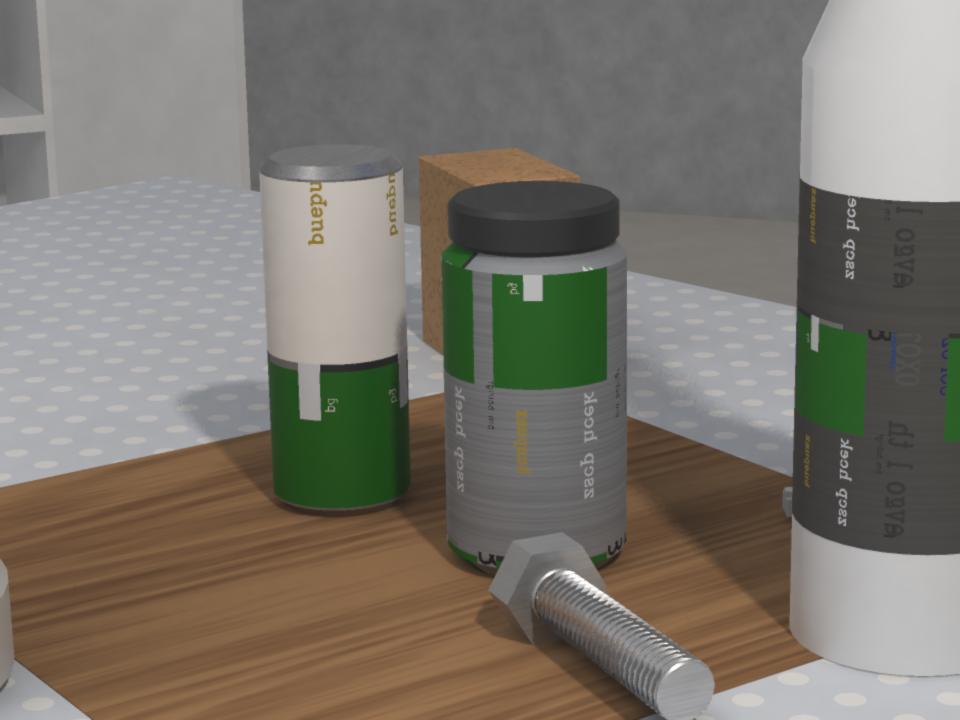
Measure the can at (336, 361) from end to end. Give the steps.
True span ≈ 13.9 cm
Opposite edges: (330, 145), (342, 516)
Span in the image = sqrt((342 - 330)^2 + (516 - 145)^2) = 371 px
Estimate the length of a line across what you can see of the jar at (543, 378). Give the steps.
True span ≈ 6.3 cm
Opposite edges: (444, 378), (626, 378)
Span in the image = 626 - 444 = 182 px
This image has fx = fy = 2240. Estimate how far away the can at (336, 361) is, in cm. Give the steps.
Distance = focal length * true span / span in the image = 2240 * 13.9 / 371 = 83.9 cm
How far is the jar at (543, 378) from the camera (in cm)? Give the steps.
Distance = focal length * true span / span in the image = 2240 * 6.3 / 182 = 77.5 cm
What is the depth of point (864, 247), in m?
0.665
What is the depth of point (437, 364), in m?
1.045
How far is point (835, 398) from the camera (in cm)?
68.4
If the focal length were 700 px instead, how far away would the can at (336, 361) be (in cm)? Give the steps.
Distance = focal length * true span / span in the image = 700 * 13.9 / 371 = 26.2 cm
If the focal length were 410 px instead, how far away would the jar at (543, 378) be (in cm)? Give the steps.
Distance = focal length * true span / span in the image = 410 * 6.3 / 182 = 14.2 cm
